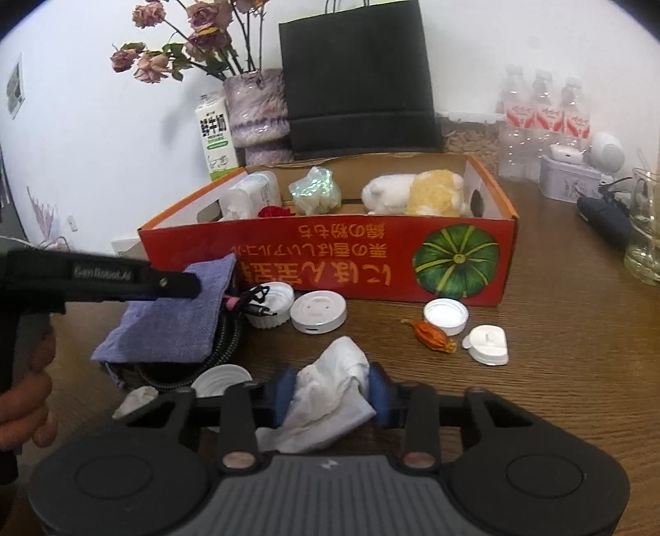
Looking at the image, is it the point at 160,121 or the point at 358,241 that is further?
the point at 160,121

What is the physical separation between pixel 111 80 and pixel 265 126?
0.72m

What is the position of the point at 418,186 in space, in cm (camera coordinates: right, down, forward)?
(8.9, -11.3, 29.0)

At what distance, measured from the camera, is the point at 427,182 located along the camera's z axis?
0.29 metres

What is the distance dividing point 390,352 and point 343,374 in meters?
0.07

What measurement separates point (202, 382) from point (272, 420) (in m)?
0.09

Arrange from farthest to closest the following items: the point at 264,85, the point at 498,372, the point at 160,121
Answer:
1. the point at 160,121
2. the point at 264,85
3. the point at 498,372

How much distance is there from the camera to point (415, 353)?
0.18 meters

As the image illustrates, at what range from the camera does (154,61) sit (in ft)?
1.19

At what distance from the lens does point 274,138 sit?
1.674 feet

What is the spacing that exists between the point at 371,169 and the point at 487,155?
21.1 cm

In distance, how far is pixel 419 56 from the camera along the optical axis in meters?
0.34

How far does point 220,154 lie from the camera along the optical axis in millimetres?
577

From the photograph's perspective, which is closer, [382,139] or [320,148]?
[382,139]

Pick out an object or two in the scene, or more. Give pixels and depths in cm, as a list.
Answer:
- bench [557, 330]: 17.5 cm

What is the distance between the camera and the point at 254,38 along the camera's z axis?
1.319ft

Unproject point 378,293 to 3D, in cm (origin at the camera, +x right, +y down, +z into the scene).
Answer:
(3.5, -0.3, 22.7)

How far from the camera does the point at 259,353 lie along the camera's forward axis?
0.20 meters
